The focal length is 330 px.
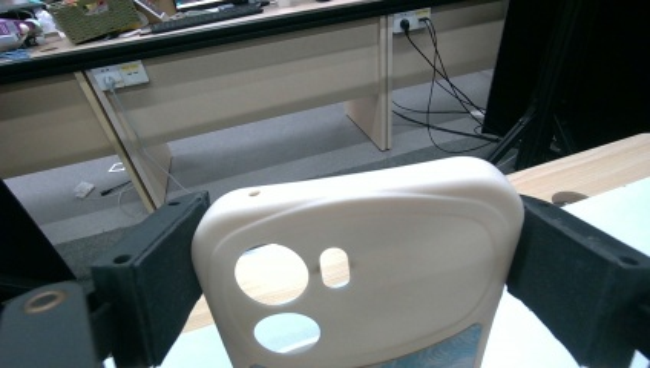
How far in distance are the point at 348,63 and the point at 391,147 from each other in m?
0.546

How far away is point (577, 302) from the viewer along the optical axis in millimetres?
69

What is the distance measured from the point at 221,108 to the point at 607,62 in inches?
56.25

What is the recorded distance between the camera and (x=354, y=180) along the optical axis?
79mm

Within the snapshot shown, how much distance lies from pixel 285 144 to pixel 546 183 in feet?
5.497

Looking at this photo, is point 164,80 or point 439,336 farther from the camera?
point 164,80

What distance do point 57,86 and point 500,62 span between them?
1.652 metres

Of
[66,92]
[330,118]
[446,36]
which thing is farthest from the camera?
[330,118]

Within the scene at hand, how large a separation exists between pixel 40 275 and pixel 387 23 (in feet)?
5.101

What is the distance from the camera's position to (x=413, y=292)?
8.6cm

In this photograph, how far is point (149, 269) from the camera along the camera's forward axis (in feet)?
0.219

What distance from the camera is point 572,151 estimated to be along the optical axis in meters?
1.248

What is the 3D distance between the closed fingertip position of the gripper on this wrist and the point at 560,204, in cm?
42.5

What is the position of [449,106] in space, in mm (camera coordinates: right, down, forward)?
(797, -495, 2100)

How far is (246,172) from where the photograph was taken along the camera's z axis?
182.2 cm

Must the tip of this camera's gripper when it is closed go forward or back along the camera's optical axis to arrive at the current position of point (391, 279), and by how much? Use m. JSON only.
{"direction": "back", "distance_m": 0.030}

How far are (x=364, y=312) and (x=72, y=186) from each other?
2.319 meters

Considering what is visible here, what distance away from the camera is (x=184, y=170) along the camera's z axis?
1913 mm

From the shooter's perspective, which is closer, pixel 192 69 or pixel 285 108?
pixel 192 69

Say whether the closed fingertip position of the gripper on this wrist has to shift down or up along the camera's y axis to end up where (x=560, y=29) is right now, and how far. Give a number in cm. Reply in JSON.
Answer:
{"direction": "up", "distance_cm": 53.2}

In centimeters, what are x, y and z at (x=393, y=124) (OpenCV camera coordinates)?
(42.5, -36.7, 204.6)

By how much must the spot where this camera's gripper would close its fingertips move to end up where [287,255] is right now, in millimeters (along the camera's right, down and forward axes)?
(-53, 76, 280)

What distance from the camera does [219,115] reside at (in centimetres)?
147.7

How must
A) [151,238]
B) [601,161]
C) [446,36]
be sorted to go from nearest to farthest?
1. [151,238]
2. [601,161]
3. [446,36]

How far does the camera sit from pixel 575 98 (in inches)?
47.91

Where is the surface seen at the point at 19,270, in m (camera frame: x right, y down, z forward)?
(-0.918, 0.259, 0.994)

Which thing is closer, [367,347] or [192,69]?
[367,347]
